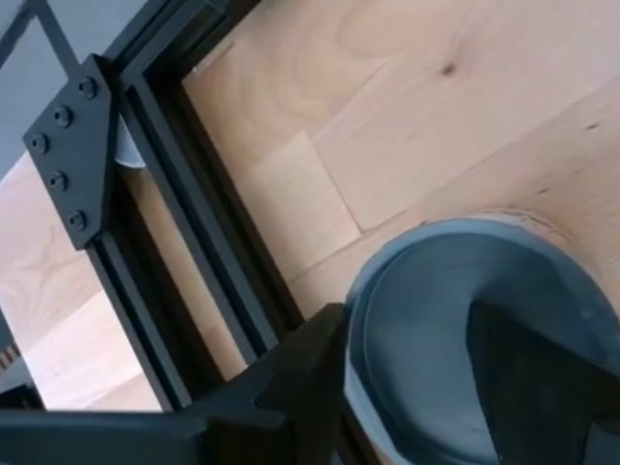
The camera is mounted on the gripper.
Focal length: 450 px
Q: closer to camera: the spot at (570, 273) or the spot at (286, 263)?
A: The spot at (570, 273)
Q: When you look at this picture and think about how far things are from the camera, which would you say is nearer, the spot at (89, 288) or the spot at (120, 152)?
A: The spot at (120, 152)
Q: Depth to the spot at (283, 387), please.
A: 65mm
Q: what depth is the spot at (592, 412) at
A: 54mm
Q: Let me know the depth of the spot at (603, 144).
A: 123mm
